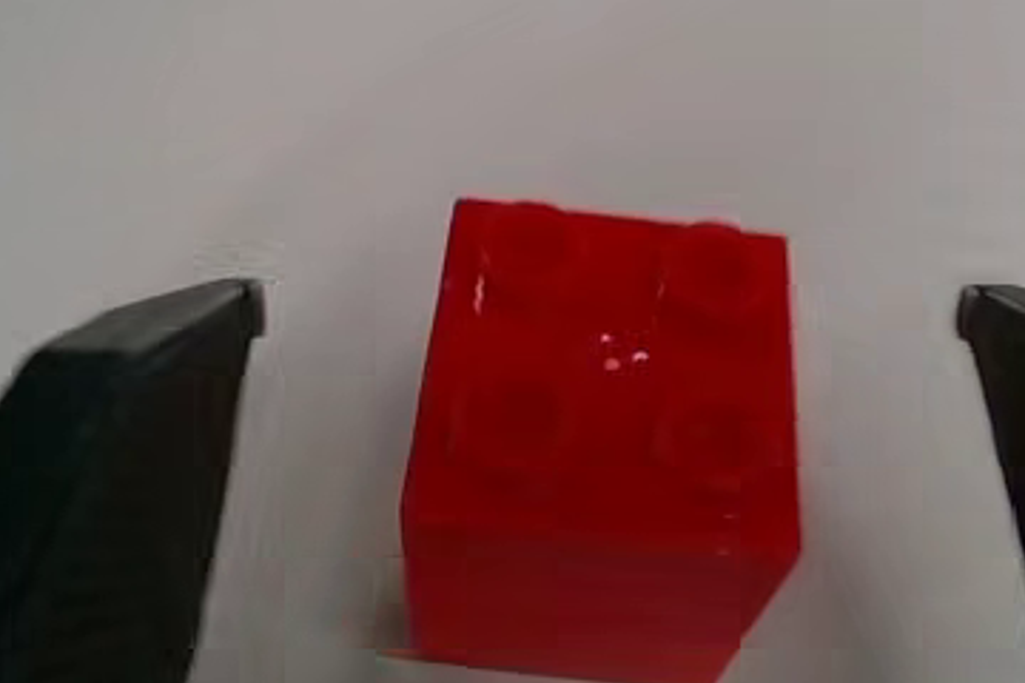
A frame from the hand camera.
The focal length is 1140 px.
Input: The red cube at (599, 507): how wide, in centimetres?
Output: 3.1 centimetres
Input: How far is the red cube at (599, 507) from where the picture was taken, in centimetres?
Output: 8.9 centimetres
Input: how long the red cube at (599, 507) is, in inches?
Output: 1.8 inches
